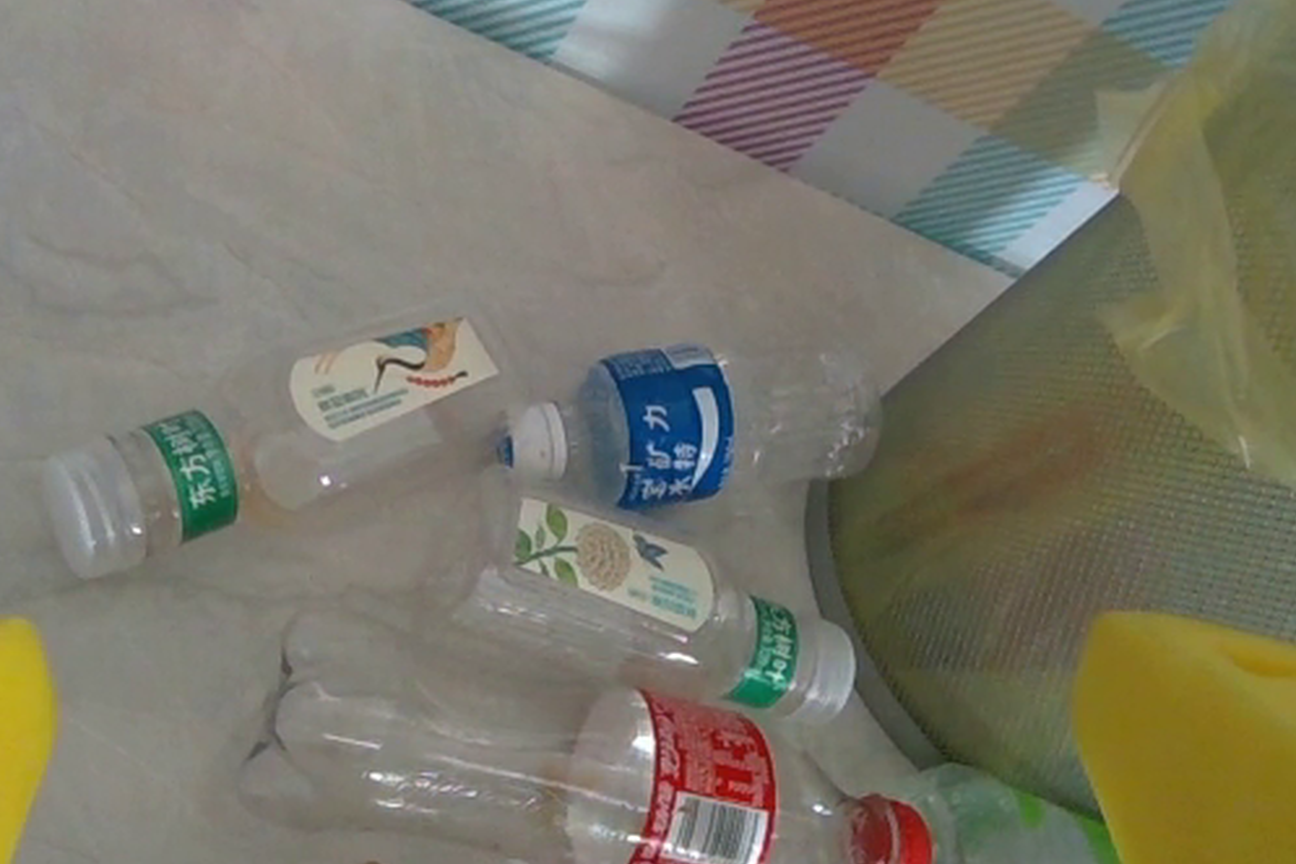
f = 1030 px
Q: If a slot were just wide enough for the white-capped bottle at (662,425) to pass through, could the white cap at (94,513) pass through it too?
A: yes
Q: For a person standing where the camera is and facing the same way, which hand, right or left, is nearer to the white cap at (94,513)?
A: left
Q: For a close-range photo scan at the same distance, which of the white-capped bottle at (662,425) or the white cap at (94,513) would take fewer shots to cover completely?
A: the white cap
Q: Tracing a straight line with your finger from the white-capped bottle at (662,425) toward the white cap at (94,513), do you move left or right?
A: left
